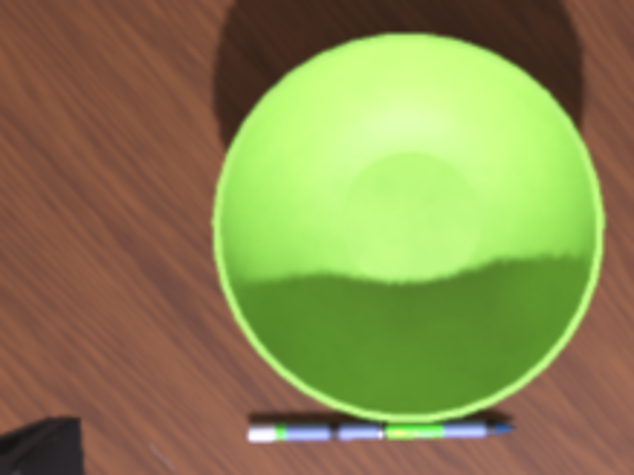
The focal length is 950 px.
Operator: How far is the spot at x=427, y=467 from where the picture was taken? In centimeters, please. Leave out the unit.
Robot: 50.3
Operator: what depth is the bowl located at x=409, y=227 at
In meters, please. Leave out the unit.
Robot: 0.484
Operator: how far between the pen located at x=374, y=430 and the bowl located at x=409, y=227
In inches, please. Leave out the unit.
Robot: 4.3
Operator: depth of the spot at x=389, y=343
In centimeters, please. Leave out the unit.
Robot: 48.1
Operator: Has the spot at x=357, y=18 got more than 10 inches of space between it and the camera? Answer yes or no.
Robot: yes
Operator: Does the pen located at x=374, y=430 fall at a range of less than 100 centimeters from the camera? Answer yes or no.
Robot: yes
